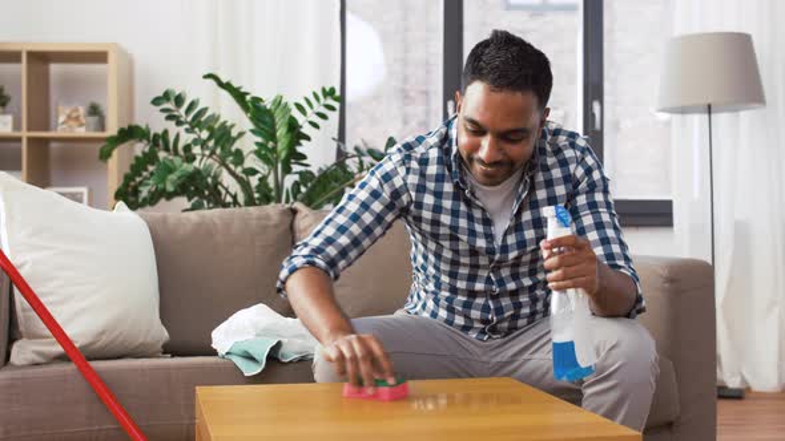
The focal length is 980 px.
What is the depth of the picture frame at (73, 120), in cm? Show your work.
Opposite edges: (57, 119), (86, 119)
Actual size ≈ 11.2 cm
Size in the image = 86 - 57 = 29 px
Distance = focal length · actual size / size in the image = 980 · 11.2 / 29 = 378.5 cm
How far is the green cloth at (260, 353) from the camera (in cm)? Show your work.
Opposite edges: (233, 363), (313, 344)
Actual size ≈ 17.9 cm
Size in the image = √((313 - 233)² + (363 - 344)²) = 82 px
Distance = focal length · actual size / size in the image = 980 · 17.9 / 82 = 213.9 cm
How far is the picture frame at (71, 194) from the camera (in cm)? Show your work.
Opposite edges: (47, 188), (89, 204)
Actual size ≈ 17.4 cm
Size in the image = √((89 - 47)² + (204 - 188)²) = 45 px
Distance = focal length · actual size / size in the image = 980 · 17.4 / 45 = 378.9 cm
